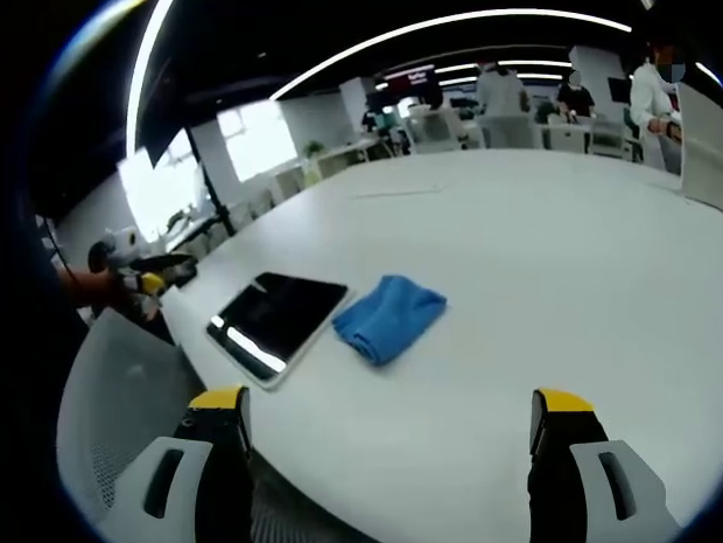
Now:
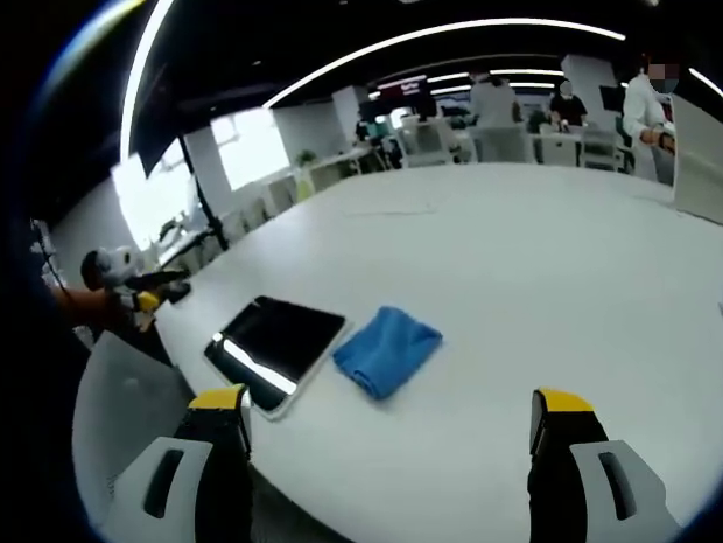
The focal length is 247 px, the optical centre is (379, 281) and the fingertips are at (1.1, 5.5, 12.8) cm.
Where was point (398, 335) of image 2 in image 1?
[401, 300]
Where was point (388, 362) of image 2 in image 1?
[390, 325]
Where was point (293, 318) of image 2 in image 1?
[296, 291]
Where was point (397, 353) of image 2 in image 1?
[399, 317]
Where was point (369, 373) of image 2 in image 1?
[369, 336]
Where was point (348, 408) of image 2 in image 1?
[346, 375]
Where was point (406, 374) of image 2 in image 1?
[409, 339]
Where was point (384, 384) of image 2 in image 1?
[385, 349]
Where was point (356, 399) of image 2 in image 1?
[354, 367]
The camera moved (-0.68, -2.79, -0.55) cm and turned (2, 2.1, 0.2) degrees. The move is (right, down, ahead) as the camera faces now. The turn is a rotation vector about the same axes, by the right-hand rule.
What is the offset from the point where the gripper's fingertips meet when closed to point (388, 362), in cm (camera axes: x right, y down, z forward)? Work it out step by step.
Same point in image 1: (390, 325)
Lens distortion: too large to triangulate
Depth by eye ≈ 21.8 cm
Right of the camera ≈ 0.8 cm
Down from the camera ≈ 7.5 cm
From the fingertips = (right, down, depth) − fingertips = (0.8, 7.5, 21.8) − (1.1, 5.5, 12.8) = (-0.3, 2.0, 9.0) cm
Would closing now pinch that exact spot? no
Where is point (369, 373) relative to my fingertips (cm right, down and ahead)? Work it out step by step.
Same point in image 1: (369, 336)
Lens distortion: too large to triangulate
Depth by eye ≈ 20.7 cm
Right of the camera ≈ -1.0 cm
Down from the camera ≈ 8.1 cm
From the fingertips = (right, down, depth) − fingertips = (-1.0, 8.1, 20.7) − (1.1, 5.5, 12.8) = (-2.1, 2.6, 7.9) cm
Would closing now pinch that exact spot? no
